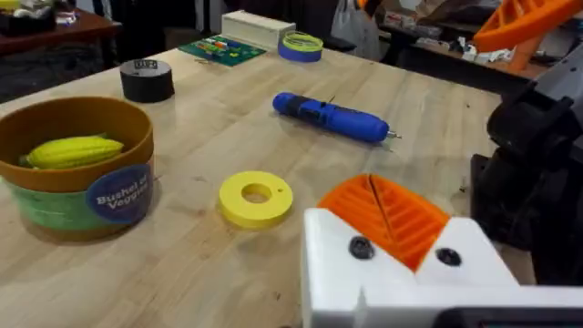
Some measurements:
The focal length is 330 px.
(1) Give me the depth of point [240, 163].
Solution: Approximately 47.2 centimeters
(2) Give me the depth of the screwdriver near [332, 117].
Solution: Approximately 55.7 centimeters
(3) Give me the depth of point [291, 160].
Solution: Approximately 49.4 centimeters
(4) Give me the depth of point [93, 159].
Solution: Approximately 34.2 centimeters
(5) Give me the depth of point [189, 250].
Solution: Approximately 34.1 centimeters
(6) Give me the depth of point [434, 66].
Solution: Approximately 170.5 centimeters
